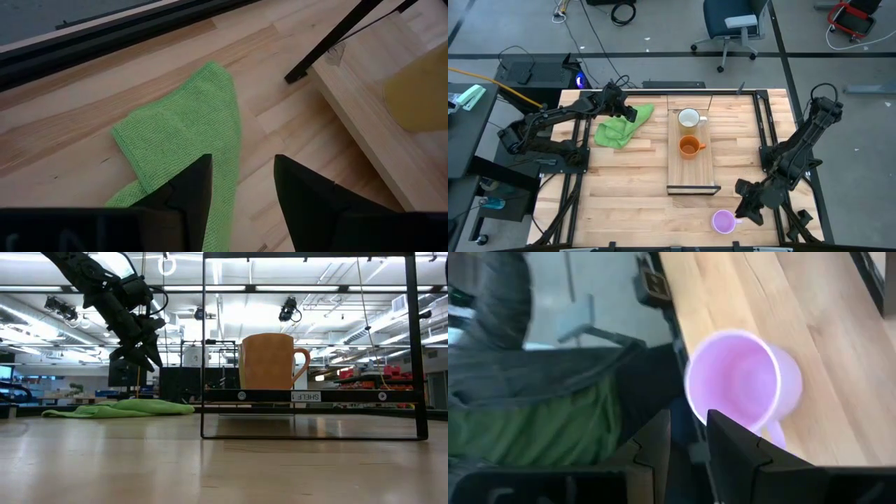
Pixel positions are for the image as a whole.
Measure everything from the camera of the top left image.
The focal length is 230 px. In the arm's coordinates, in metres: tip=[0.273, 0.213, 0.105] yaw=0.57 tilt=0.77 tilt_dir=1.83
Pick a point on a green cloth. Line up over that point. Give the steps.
Green cloth: pixel (182, 143)
Where the gripper would land: (203, 191)
Offset right in the image: about -0.024 m
Offset up in the image: about 0.035 m
Image right, in the arm's axes = (cos(yaw), sin(yaw)) = (cos(0.57), sin(0.57)) = (0.842, 0.540)
Image up, in the arm's axes = (-sin(yaw), cos(yaw)) = (-0.540, 0.842)
Move = offset right * image right + offset up * image up = -0.024 * (0.842, 0.540) + 0.035 * (-0.540, 0.842) = (-0.039, 0.017) m
New position = tip + move = (0.273, 0.213) + (-0.039, 0.017) = (0.234, 0.230) m
Distance to move = sqrt((-0.039)^2 + 0.017^2) = 0.043 m
Lined up already (within 0.02 m)? 0.043 >= 0.02, so no
